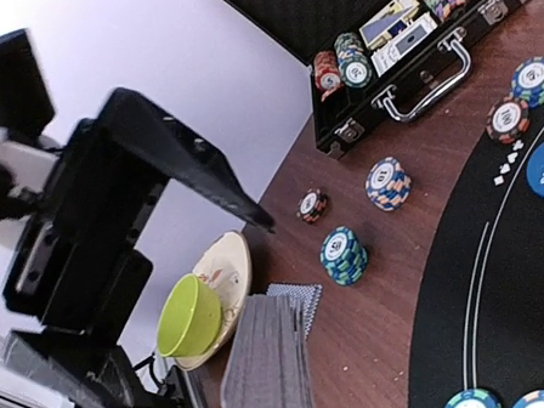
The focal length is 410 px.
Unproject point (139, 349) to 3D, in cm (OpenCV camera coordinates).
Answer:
(-23.5, 25.3, 66.9)

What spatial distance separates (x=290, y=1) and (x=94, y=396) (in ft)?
1.885

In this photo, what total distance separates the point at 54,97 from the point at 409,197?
1.624ft

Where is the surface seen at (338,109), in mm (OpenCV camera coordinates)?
(81, -117, 498)

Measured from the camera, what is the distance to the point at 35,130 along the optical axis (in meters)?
0.209

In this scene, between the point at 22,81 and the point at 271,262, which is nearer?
the point at 22,81

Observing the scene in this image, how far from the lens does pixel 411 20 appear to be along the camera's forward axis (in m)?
0.455

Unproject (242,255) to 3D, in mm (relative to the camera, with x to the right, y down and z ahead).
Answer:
(-38, 65, 517)

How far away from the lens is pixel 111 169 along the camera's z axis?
172 millimetres

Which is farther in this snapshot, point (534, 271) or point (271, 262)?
point (271, 262)

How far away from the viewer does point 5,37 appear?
0.618 feet

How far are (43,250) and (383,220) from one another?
0.288 metres

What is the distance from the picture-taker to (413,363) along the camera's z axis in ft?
0.855

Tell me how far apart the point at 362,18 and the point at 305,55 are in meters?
0.112

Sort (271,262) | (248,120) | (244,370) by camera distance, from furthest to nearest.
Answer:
1. (248,120)
2. (271,262)
3. (244,370)

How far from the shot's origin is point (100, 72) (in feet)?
1.787

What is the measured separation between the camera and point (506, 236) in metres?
0.248

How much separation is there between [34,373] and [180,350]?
326mm

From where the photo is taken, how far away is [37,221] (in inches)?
6.70

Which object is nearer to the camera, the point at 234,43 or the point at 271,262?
the point at 271,262

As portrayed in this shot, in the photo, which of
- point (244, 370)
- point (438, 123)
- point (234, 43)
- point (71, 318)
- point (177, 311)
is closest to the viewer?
point (244, 370)

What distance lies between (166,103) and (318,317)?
0.389 meters

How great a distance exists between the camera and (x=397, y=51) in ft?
1.412
